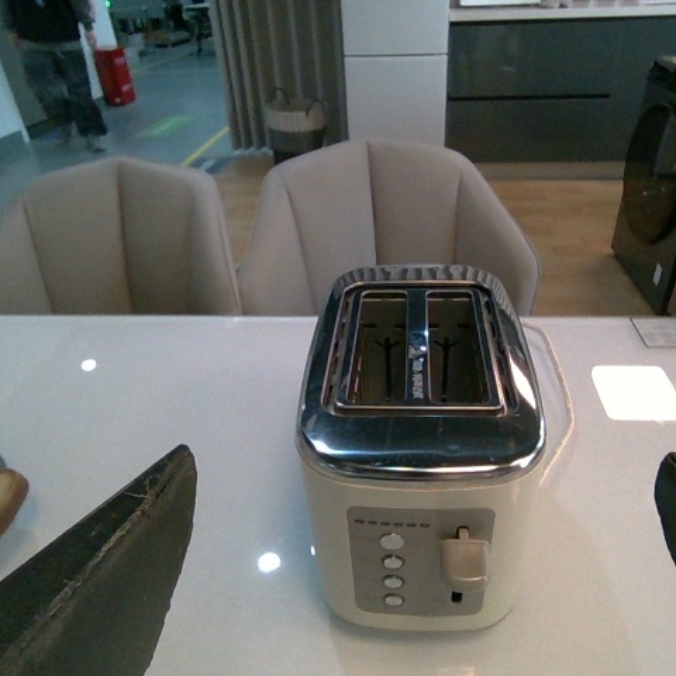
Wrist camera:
(1) Where should a text box go to avoid covering the lever, right or left?
A. right
B. left
Solution: B
(2) If you pan a magnifier upward starting at the photo's bottom edge, which of the lever or the toaster does it pass over first?
A. the lever
B. the toaster
Solution: A
(3) If a tool sits on the left side of the lever in the camera's view and pushes it sideways, will the lever move away from the gripper?
A. no
B. yes
Solution: B
